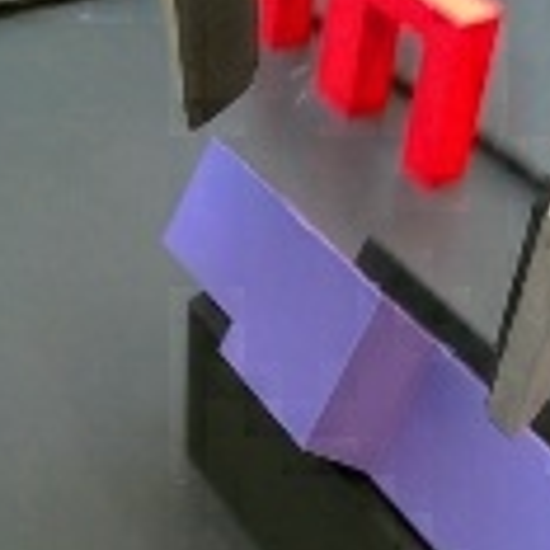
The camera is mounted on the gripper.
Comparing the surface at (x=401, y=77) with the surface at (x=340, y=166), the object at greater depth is the surface at (x=401, y=77).
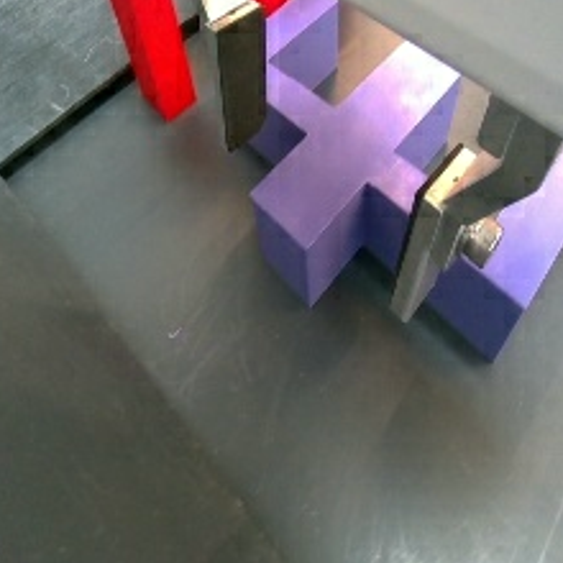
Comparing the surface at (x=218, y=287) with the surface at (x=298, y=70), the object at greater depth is the surface at (x=298, y=70).
